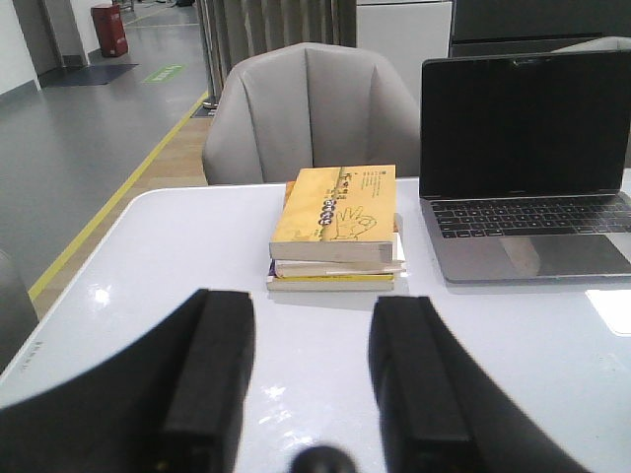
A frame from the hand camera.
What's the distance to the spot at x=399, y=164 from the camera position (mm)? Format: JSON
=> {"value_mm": 1032}
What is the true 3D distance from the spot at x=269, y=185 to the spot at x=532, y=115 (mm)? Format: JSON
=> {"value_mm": 430}
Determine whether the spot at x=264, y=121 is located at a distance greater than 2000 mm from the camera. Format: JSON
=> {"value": false}
